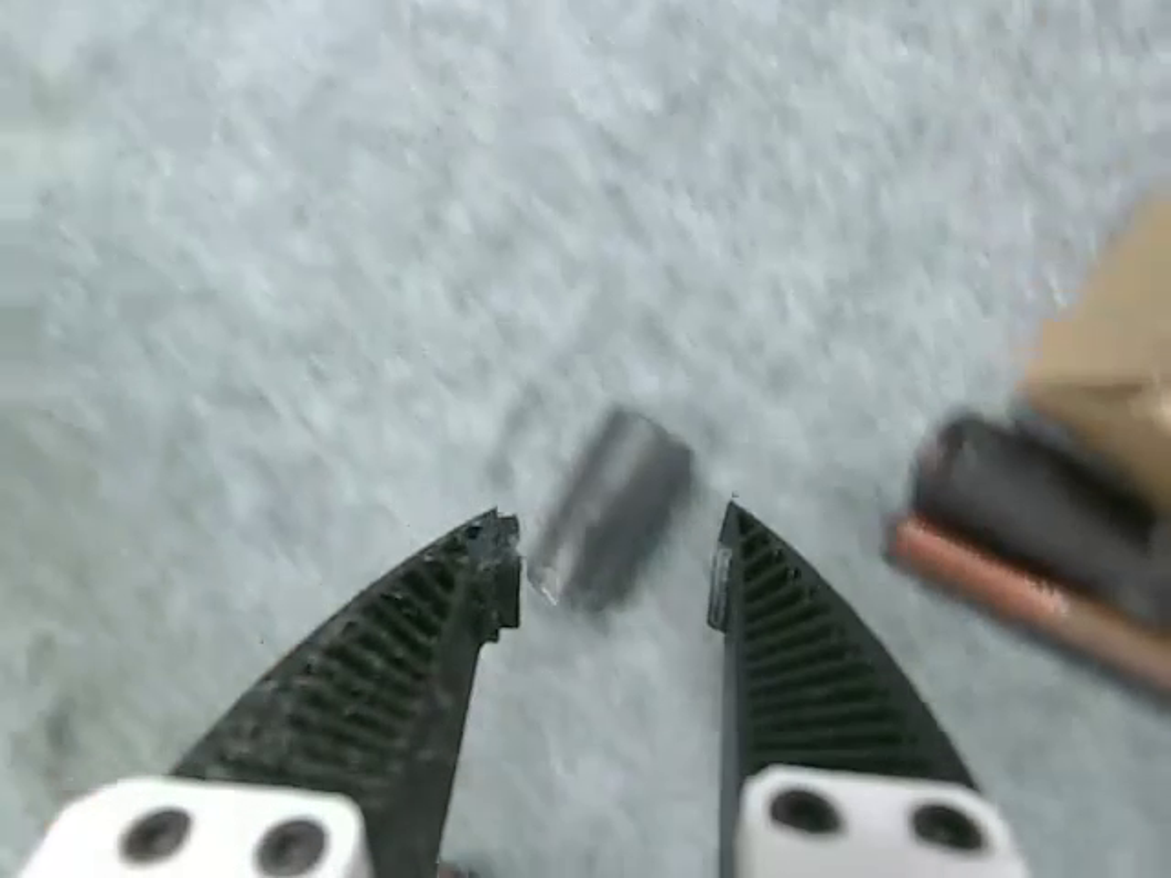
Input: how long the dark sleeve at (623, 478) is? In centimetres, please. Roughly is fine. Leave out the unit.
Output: 4
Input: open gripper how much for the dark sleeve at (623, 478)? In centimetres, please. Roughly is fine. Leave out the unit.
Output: 2
